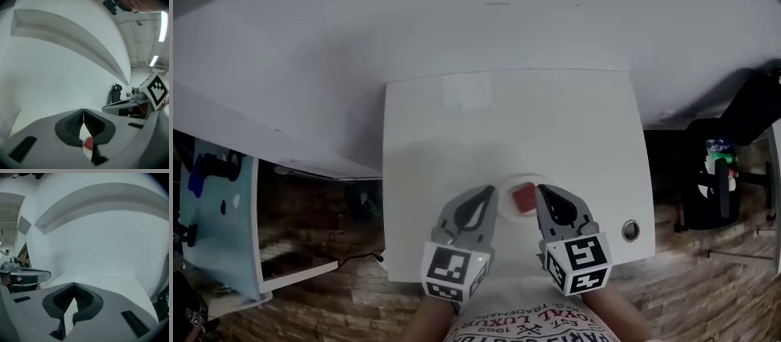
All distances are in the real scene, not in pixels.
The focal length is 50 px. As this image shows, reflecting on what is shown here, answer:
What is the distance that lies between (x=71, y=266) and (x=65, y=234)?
13.92 inches

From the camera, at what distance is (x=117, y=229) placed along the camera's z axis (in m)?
0.328

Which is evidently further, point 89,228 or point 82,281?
point 82,281

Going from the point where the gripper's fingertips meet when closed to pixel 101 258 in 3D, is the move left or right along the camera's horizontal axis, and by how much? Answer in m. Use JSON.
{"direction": "right", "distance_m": 0.168}

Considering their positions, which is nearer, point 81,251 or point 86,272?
point 81,251

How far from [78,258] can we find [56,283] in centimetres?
32.5

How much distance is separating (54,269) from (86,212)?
80.5cm

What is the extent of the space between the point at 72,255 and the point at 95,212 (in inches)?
17.26

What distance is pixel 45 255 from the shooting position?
0.558 meters

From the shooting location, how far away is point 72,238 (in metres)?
0.448

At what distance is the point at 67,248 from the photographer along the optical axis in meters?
0.492

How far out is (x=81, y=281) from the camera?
1.384 ft

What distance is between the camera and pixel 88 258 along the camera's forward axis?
452mm

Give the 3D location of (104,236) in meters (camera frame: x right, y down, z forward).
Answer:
(0.160, -0.168, 0.370)

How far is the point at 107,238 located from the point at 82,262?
300 millimetres

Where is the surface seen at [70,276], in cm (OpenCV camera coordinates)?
(-15.0, 20.6, 51.2)

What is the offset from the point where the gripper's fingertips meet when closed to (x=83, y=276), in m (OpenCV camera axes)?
(0.016, 0.138, 0.381)

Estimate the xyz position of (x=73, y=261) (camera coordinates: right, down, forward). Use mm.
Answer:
(-119, 47, 511)

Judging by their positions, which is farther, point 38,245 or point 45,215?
point 38,245

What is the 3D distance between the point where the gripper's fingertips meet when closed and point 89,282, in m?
0.344

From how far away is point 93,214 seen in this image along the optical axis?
34.1 centimetres

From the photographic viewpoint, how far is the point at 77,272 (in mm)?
525

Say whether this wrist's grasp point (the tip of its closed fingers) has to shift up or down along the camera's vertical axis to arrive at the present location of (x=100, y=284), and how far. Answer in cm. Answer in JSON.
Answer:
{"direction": "down", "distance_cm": 15.5}

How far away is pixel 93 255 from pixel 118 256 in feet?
0.660

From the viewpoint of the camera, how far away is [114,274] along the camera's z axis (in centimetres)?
41.4
